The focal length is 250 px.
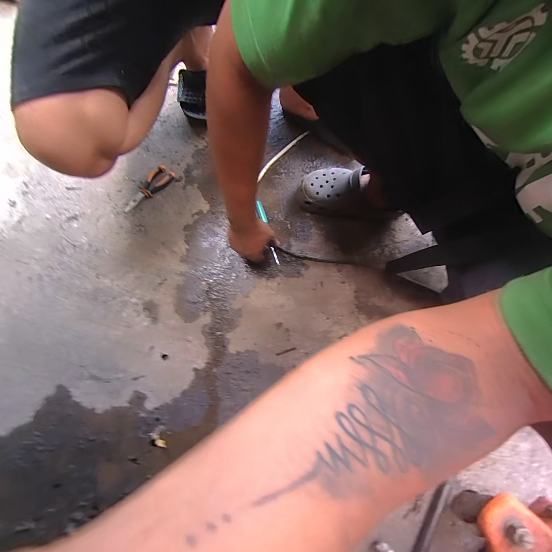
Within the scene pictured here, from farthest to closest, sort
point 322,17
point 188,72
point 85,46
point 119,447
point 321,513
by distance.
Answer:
point 188,72 → point 119,447 → point 85,46 → point 322,17 → point 321,513

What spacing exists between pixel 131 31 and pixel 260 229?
1.192 feet

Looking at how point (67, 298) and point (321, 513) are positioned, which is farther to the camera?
point (67, 298)

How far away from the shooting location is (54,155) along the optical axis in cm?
41.5

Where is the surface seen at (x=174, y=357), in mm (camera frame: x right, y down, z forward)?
(-219, 175, 531)

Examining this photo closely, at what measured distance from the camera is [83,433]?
1.605ft

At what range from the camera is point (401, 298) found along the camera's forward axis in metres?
0.56

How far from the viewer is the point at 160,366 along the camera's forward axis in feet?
1.72

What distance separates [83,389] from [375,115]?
3.143 feet

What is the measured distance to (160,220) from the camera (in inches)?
24.24

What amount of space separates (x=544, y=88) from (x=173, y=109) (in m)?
0.82

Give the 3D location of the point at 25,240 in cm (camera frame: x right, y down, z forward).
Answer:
(-61.6, -8.7, 60.7)

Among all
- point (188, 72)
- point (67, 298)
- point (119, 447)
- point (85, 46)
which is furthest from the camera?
point (188, 72)

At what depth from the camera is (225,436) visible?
10.5cm

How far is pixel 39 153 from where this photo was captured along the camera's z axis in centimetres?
40.9

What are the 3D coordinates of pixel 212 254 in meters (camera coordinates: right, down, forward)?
(-0.152, -0.052, 0.593)

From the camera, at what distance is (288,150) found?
0.67 metres

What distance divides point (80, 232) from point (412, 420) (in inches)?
29.99

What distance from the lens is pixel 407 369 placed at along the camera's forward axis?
0.13 m

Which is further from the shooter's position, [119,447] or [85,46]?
[119,447]

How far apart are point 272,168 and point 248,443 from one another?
66.2 cm

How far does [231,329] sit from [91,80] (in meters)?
0.49

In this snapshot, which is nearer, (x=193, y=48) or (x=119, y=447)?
(x=119, y=447)
